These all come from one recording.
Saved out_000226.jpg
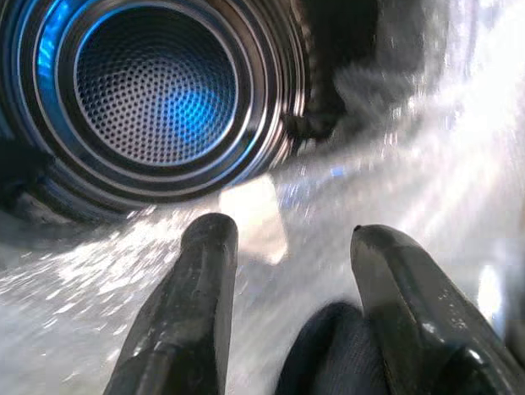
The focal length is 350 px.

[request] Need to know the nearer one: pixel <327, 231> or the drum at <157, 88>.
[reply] pixel <327, 231>
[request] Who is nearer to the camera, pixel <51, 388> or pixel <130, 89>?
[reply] pixel <51, 388>
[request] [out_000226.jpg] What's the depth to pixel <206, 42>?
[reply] 71.3 centimeters
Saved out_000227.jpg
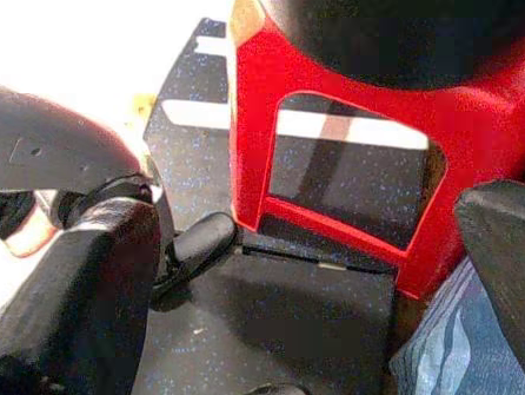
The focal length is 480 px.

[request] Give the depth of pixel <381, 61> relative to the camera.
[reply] 28.5 centimeters
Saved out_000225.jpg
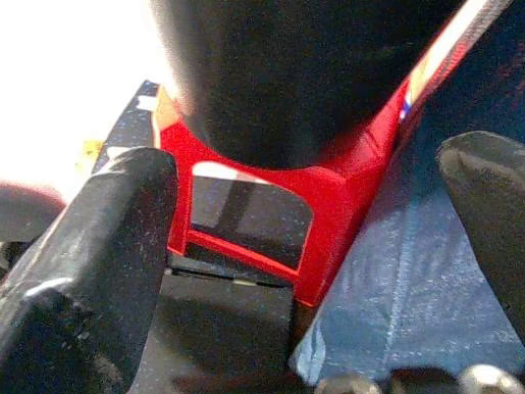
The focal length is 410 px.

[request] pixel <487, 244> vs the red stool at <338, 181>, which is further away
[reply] the red stool at <338, 181>
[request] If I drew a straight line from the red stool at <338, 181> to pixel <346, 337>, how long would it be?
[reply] 14.7 centimeters
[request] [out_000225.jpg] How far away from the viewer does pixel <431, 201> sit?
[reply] 25.3 centimeters
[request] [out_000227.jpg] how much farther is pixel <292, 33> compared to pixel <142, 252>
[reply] 23.5 centimeters
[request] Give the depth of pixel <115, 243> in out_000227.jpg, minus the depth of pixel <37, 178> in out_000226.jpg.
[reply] -48.8 centimeters
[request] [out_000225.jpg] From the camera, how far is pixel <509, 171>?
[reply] 7.2 centimeters
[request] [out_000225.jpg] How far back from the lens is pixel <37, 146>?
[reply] 105.2 centimeters
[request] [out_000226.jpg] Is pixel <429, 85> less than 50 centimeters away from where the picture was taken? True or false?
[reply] true
